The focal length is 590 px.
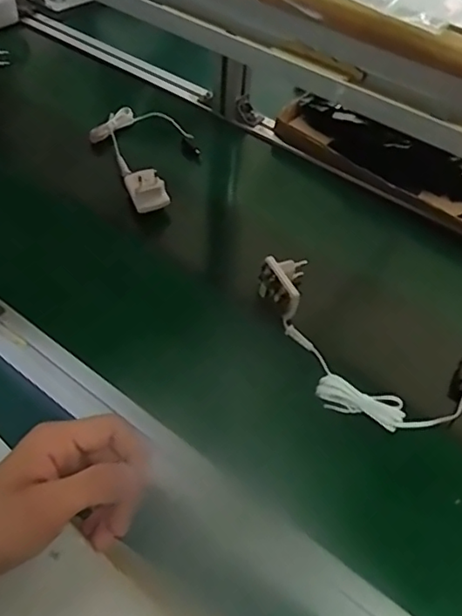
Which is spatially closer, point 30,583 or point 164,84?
point 30,583

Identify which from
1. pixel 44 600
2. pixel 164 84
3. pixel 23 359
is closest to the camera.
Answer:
pixel 44 600

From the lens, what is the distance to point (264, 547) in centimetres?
47.9

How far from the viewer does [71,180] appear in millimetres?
1094

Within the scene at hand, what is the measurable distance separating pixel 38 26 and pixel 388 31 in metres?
1.01

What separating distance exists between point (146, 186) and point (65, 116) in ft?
1.55

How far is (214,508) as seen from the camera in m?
0.49

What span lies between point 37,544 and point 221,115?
0.64m

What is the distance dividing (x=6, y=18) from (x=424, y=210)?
776mm

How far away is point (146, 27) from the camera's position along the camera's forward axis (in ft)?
3.54

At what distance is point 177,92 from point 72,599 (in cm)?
68.7

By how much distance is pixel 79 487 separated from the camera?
373mm

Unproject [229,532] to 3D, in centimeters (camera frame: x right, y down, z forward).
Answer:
(0.0, 16.8, 48.1)

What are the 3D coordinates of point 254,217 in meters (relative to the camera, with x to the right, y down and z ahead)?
(0.040, -0.153, 0.968)

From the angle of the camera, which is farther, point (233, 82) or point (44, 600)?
point (233, 82)

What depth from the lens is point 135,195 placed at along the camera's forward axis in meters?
0.67

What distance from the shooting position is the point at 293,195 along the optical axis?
35.83 inches

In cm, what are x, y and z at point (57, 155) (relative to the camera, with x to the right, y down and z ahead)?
(-31.3, -27.9, 105.2)

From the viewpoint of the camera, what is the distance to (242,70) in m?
0.77

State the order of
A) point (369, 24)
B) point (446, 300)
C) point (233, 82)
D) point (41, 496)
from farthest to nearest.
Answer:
point (446, 300) → point (233, 82) → point (41, 496) → point (369, 24)

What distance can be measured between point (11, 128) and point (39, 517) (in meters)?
0.81

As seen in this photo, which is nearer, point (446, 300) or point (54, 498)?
point (54, 498)

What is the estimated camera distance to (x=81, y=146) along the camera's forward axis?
1059 millimetres
